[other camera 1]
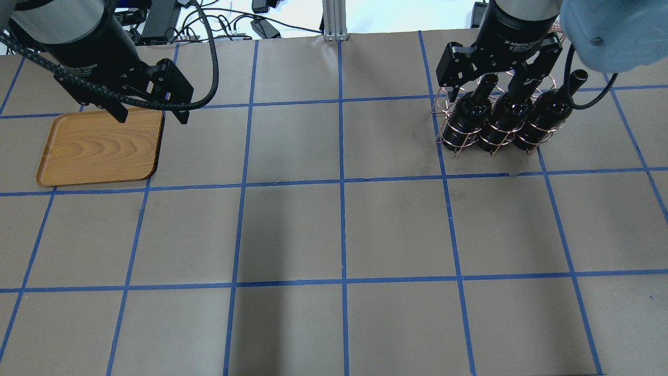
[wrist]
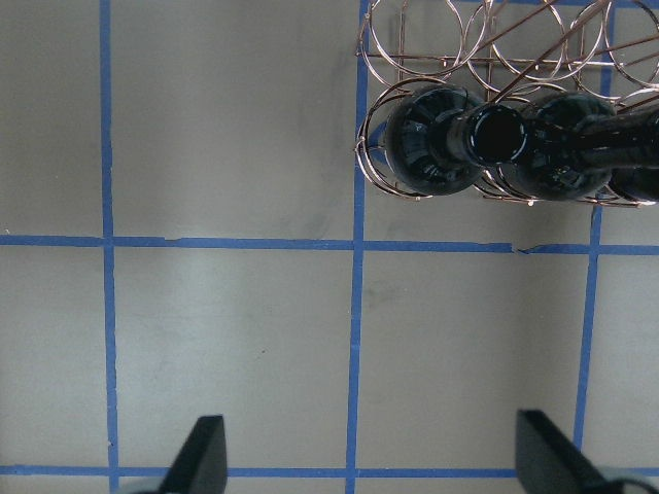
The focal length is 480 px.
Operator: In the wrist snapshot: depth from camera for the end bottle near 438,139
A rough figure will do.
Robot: 11 inches
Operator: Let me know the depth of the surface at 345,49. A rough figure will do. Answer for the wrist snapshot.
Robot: 18 inches
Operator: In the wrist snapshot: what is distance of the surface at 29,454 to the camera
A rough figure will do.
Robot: 19 inches
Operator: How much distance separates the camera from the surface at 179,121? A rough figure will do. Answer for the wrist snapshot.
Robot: 18 inches
